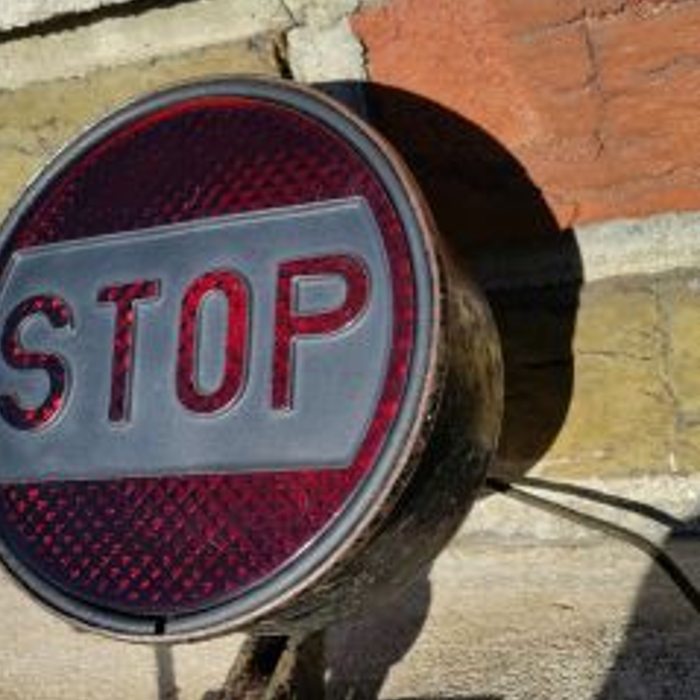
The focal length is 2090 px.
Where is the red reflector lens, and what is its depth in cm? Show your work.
Location: (194, 358)
Endpoints: (77, 616), (311, 95)
Span in the image = √((311 - 77)² + (616 - 95)²) = 571 px
Actual span ≈ 10.4 cm
Distance from the camera = focal length · actual span / span in the image = 2090 · 10.4 / 571 = 38.1 cm
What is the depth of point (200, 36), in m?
0.43
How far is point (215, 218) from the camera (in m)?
0.39
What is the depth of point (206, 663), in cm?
45.5
